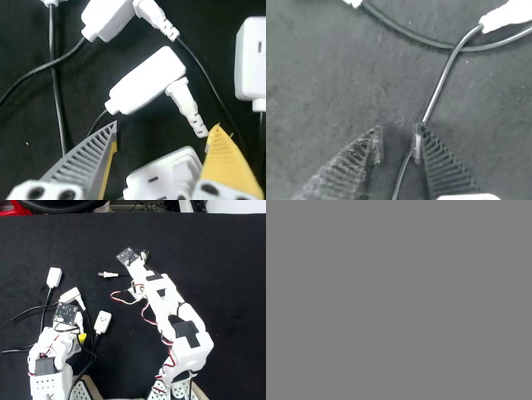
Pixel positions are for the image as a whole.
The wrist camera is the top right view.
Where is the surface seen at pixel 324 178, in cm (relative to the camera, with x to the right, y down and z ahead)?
(-2.9, 3.1, 8.8)

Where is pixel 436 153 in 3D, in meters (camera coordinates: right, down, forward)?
(0.017, 0.025, 0.103)

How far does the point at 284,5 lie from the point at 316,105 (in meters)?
0.052

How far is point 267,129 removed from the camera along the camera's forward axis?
12.0cm

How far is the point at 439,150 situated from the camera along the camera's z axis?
0.342 feet

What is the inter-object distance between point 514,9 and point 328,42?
0.340 ft

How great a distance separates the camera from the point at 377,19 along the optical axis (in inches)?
4.79

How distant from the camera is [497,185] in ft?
0.463

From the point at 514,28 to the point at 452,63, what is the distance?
43 mm

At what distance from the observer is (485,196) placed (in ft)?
0.255

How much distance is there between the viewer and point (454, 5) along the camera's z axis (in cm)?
12.6

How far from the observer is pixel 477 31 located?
0.128 m

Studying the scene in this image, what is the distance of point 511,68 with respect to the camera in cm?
13.4

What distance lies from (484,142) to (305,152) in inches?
4.11
